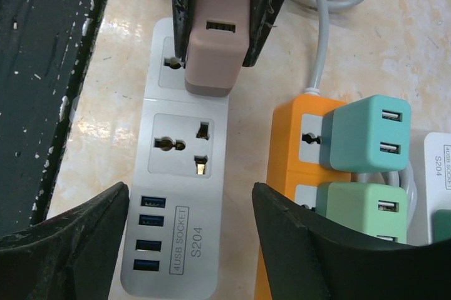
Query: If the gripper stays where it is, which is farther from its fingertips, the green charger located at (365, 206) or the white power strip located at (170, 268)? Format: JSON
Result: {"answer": "green charger"}
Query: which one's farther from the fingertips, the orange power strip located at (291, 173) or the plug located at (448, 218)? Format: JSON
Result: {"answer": "plug"}
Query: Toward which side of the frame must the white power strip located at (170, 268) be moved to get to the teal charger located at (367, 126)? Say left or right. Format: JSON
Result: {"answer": "right"}
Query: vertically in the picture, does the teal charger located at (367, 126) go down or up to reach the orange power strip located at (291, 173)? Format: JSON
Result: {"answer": "down"}
